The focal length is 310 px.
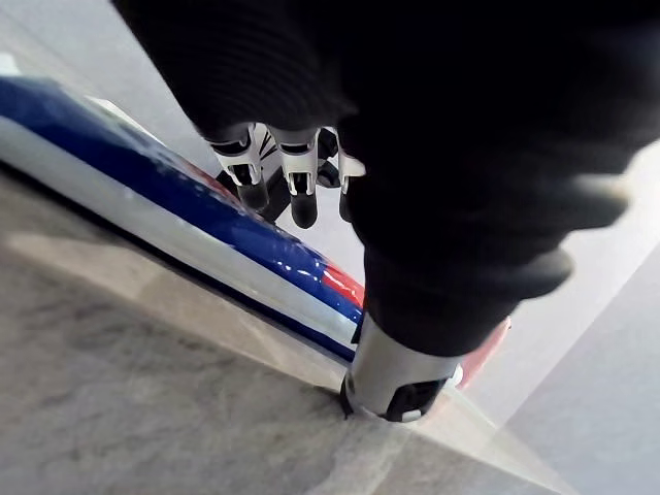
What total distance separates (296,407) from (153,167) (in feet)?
0.271

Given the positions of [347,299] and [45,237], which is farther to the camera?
[347,299]

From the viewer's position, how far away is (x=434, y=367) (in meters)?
0.084

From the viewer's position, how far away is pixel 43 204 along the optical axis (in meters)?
0.079

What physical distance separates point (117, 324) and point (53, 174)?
5.3 cm

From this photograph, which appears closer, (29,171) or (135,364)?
(135,364)

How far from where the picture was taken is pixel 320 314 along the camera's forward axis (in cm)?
11.7

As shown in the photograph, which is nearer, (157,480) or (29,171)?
(157,480)

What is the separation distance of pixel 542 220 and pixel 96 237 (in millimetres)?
100

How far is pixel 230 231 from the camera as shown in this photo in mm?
101

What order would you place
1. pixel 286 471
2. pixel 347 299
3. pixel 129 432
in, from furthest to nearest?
pixel 347 299
pixel 286 471
pixel 129 432

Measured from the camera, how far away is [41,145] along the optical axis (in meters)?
0.080

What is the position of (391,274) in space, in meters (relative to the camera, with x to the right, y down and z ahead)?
(0.012, 0.004, 0.067)

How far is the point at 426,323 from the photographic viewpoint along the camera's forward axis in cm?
7.3

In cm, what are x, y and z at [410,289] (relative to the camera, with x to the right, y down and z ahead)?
(1.6, 0.7, 6.7)

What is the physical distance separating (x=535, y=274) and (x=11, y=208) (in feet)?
0.363

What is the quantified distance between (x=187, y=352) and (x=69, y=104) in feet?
0.260

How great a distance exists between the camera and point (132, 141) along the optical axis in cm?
9.6

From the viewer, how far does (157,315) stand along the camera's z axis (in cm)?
6.8

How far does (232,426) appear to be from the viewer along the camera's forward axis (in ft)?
0.237

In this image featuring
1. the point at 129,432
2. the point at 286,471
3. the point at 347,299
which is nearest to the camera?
the point at 129,432

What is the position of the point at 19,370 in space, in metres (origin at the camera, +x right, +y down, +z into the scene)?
(-0.050, 0.018, 0.048)
